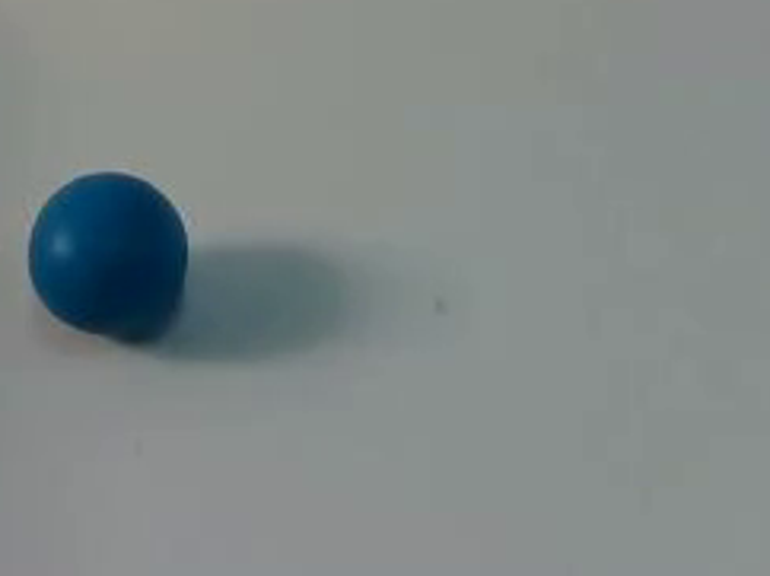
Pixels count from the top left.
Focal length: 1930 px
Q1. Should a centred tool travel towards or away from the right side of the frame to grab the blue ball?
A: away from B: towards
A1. A

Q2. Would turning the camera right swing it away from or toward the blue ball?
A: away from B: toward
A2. A

